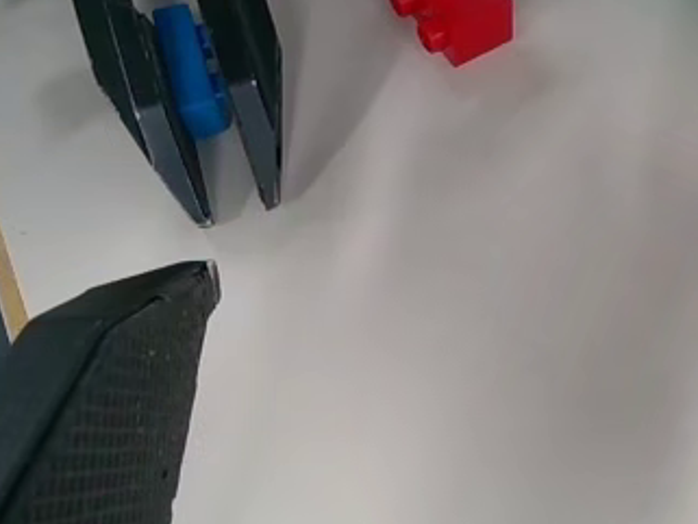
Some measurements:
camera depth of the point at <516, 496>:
17.9 cm
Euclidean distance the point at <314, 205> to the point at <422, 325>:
4.2 cm
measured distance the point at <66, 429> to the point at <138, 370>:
1.4 cm
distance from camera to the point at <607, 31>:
22.8 cm
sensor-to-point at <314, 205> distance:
21.7 cm
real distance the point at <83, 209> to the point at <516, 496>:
12.7 cm
